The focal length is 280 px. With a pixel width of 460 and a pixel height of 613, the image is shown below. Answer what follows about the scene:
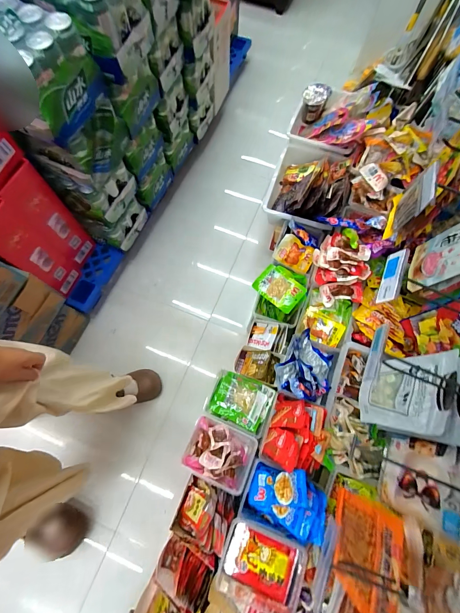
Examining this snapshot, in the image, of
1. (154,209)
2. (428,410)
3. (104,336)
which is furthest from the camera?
(154,209)

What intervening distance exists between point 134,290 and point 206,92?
3.025 ft

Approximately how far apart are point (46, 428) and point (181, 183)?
3.917 feet

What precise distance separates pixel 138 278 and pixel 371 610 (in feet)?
3.868

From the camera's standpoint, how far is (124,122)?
86.7 cm

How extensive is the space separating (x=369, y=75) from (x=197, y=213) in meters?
1.073

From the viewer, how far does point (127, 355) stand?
1.126m

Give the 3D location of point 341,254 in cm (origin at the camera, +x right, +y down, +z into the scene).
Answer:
(36.7, -17.1, 93.9)

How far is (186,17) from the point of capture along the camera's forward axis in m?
0.979

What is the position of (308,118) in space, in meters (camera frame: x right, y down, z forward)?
(0.341, -0.820, 1.249)

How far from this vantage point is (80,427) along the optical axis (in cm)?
104.2

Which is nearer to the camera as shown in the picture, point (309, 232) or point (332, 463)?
point (332, 463)

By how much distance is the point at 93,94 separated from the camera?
709mm

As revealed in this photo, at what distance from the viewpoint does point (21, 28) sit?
1.928ft

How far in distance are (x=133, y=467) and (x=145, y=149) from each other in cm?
115.7

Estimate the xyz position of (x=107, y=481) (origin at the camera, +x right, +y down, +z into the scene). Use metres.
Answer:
(-0.439, 0.626, 1.005)

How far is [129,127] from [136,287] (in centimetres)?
60.0

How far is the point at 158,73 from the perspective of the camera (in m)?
0.939

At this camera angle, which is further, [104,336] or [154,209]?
[154,209]

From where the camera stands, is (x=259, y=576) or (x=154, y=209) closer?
(x=259, y=576)

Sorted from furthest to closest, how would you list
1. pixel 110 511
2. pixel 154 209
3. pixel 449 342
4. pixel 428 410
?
1. pixel 154 209
2. pixel 110 511
3. pixel 449 342
4. pixel 428 410

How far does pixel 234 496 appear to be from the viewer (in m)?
0.785

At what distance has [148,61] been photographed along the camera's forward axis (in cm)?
87.5
